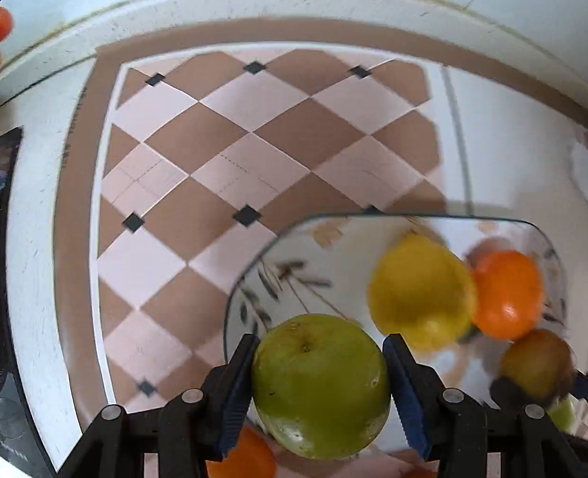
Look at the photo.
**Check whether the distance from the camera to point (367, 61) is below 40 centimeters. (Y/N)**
Y

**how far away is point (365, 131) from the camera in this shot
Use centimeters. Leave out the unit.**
19.6

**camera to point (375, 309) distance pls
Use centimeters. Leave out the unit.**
14.1

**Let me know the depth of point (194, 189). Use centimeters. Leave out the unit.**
18.7

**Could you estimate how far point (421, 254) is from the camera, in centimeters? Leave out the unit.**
13.4

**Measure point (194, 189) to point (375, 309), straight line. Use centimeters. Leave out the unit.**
13.8

